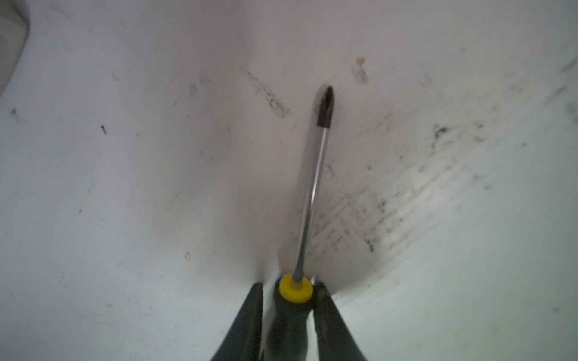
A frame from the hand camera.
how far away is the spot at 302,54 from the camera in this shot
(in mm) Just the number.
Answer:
71
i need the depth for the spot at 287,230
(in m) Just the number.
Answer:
0.091
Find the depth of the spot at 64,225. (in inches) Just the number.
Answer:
4.4
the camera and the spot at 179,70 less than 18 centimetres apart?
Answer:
Yes.
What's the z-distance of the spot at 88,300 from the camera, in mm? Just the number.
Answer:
125
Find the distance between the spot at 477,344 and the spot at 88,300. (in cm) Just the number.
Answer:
20.8
